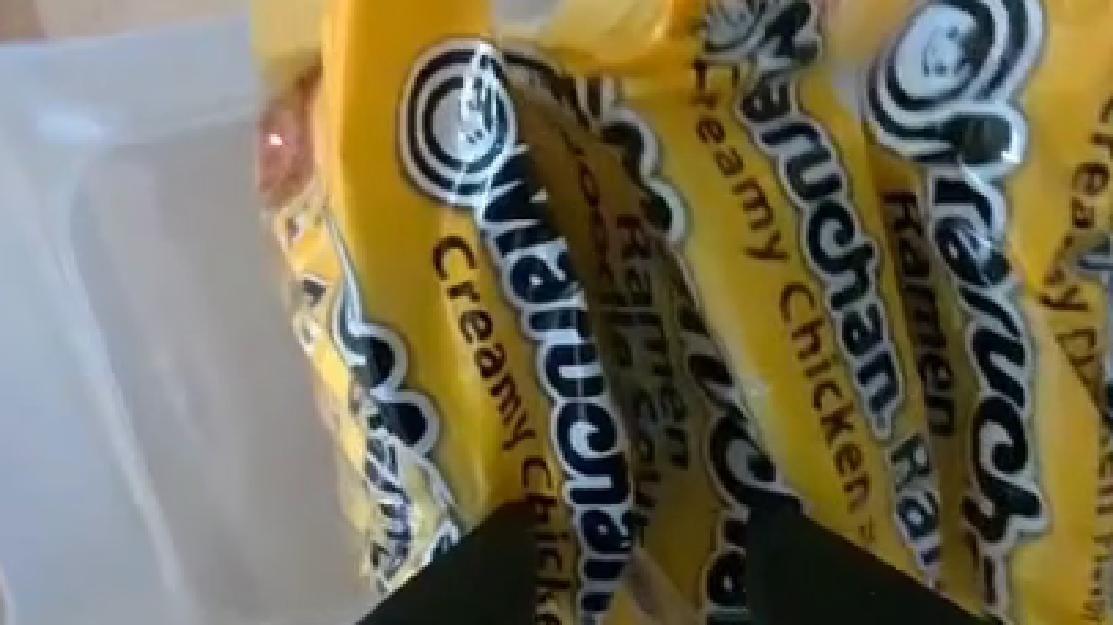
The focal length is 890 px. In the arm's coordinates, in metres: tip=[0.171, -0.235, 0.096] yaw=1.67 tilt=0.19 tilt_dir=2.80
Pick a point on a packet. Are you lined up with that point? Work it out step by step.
Packet: pixel (472, 415)
Where the gripper would land: (647, 529)
Gap right in the image ~ -0.022 m
Gap up in the image ~ 0.017 m
Image right, in the arm's axes = (cos(yaw), sin(yaw)) = (cos(1.67), sin(1.67)) = (-0.099, 0.995)
Image up, in the arm's axes = (-sin(yaw), cos(yaw)) = (-0.995, -0.099)
Move = gap right * image right + gap up * image up = -0.022 * (-0.099, 0.995) + 0.017 * (-0.995, -0.099) = (-0.015, -0.024) m
Goal = tip + move = (0.171, -0.235) + (-0.015, -0.024) = (0.156, -0.259) m
Distance to move = sqrt((-0.015)**2 + (-0.024)**2) = 0.028 m
Lined up (within 0.02 m)? 0.028 >= 0.02, so no
